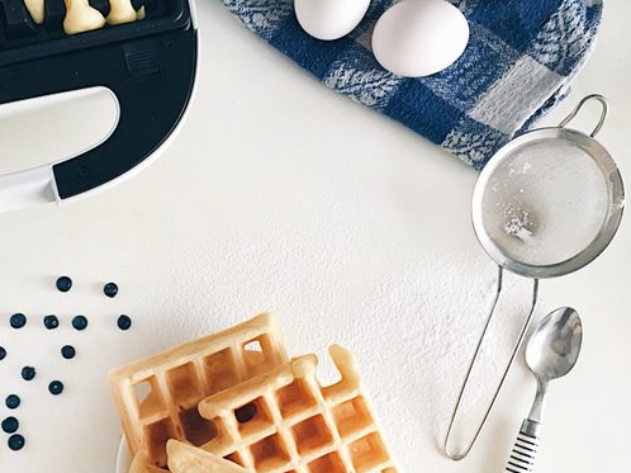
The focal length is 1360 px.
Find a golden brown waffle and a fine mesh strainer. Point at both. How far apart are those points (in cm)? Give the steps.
Golden brown waffle: at (308, 436), depth ≈ 75.1 cm
Fine mesh strainer: at (542, 220), depth ≈ 79.5 cm
Difference across the image ≈ 18.7 cm
Depth difference = 79.5 − 75.1 = 4.4 cm
Distance = √(difference across the image² + depth difference²) = √(18.7² + 4.4²) = 19.2 cm
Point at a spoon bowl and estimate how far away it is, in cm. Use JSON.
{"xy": [555, 345], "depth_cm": 80.6}
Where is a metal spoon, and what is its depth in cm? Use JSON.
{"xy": [518, 471], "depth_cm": 80.0}
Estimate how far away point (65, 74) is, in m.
0.715
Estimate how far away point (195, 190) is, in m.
0.813
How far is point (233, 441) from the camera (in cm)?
71.4
